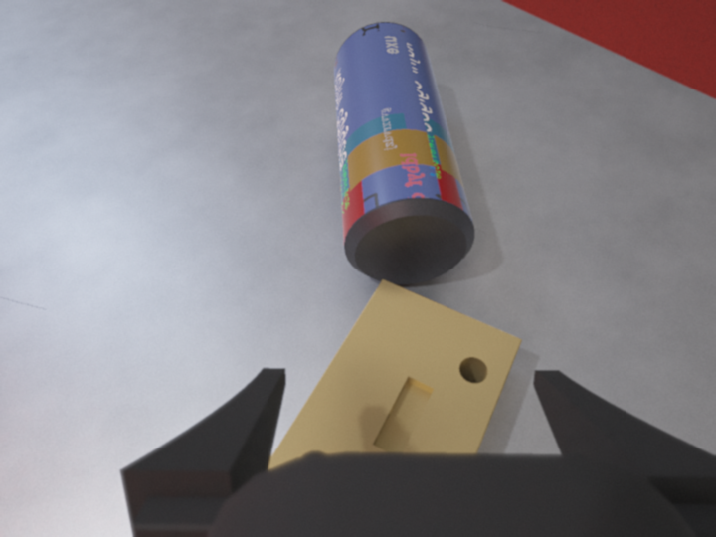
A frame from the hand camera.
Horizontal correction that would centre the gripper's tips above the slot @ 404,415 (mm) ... 6 millimeters
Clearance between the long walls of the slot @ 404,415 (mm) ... 10 millimeters
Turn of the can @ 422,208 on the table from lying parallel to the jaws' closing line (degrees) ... 86 deg
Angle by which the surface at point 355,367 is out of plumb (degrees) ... 90 deg
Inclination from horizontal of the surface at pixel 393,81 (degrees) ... 1 deg
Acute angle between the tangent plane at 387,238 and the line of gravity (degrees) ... 0 deg
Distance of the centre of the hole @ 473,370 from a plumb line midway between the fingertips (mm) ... 33 millimeters
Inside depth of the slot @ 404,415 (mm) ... 5 millimeters
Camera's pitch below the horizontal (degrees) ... 54 deg
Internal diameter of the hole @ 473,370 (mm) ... 10 millimeters
